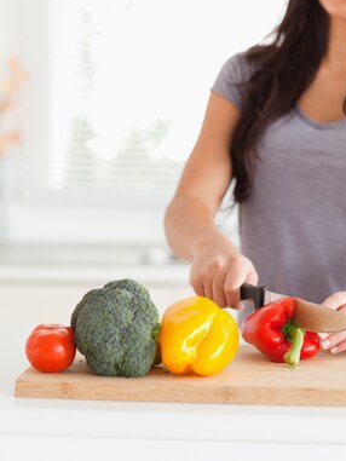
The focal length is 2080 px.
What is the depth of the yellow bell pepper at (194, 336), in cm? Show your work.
Opposite edges: (158, 338), (239, 338)
Real size: about 9.0 cm
Apparent size = 239 - 158 = 81 px
Distance from the camera = focal length * real size / apparent size = 2080 * 9.0 / 81 = 231.1 cm
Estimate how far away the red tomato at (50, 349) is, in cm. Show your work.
Opposite edges: (25, 349), (76, 349)
Real size: about 5.7 cm
Apparent size = 76 - 25 = 51 px
Distance from the camera = focal length * real size / apparent size = 2080 * 5.7 / 51 = 232.5 cm
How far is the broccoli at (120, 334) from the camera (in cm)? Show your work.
Opposite edges: (115, 280), (115, 377)
Real size: about 10.7 cm
Apparent size = 377 - 280 = 97 px
Distance from the camera = focal length * real size / apparent size = 2080 * 10.7 / 97 = 229.4 cm
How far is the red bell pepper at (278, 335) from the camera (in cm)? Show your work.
Opposite edges: (268, 303), (306, 359)
Real size: about 7.9 cm
Apparent size = sqrt((306 - 268)^2 + (359 - 303)^2) = 68 px
Distance from the camera = focal length * real size / apparent size = 2080 * 7.9 / 68 = 241.6 cm
